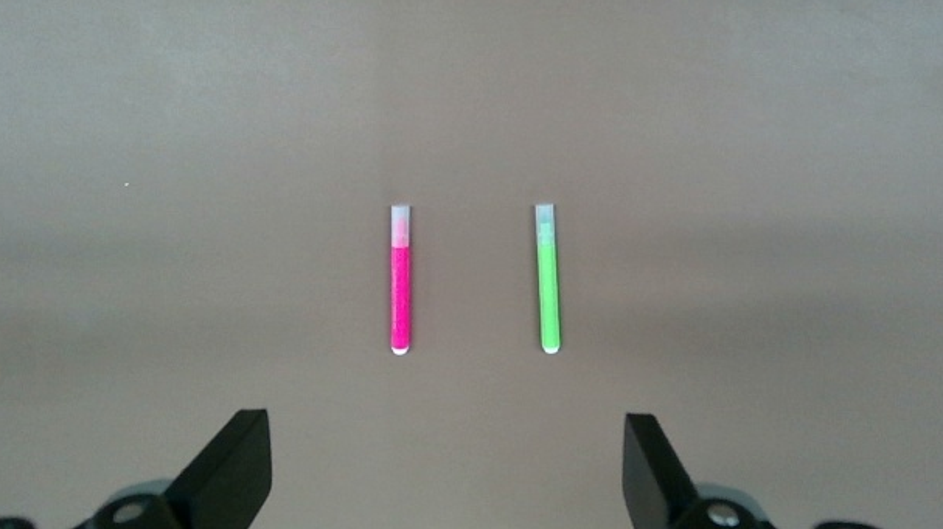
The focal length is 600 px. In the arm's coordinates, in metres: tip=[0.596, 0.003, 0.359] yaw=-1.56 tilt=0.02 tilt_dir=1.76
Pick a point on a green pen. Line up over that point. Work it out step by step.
Green pen: at (542, 211)
Spot straight below the gripper: (486, 228)
Gap right in the picture ≈ 0.050 m
Gap up in the picture ≈ 0.014 m
Picture right, in the arm's axes = (cos(yaw), sin(yaw)) = (cos(-1.56), sin(-1.56)) = (0.011, -1.000)
Picture up, in the arm's axes = (-sin(yaw), cos(yaw)) = (1.000, 0.011)
Move = gap right × picture right + gap up × picture up = 0.050 × (0.011, -1.000) + 0.014 × (1.000, 0.011) = (0.015, -0.050) m
Goal = tip + move = (0.596, 0.003) + (0.015, -0.050) = (0.611, -0.047) m
Length of the move = √(0.015² + (-0.050)²) = 0.052 m
Already lined up (within 0.02 m)? 0.052 ≥ 0.02, so no
